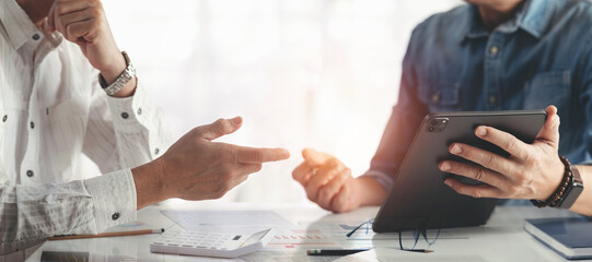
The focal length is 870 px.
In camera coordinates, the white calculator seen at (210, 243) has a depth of 1084 mm.
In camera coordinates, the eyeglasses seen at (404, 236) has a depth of 1169 mm.
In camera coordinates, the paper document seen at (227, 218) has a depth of 1258 mm.
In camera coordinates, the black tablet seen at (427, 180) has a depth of 1141 mm.
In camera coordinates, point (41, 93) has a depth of 1297 mm.
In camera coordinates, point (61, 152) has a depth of 1332 mm.
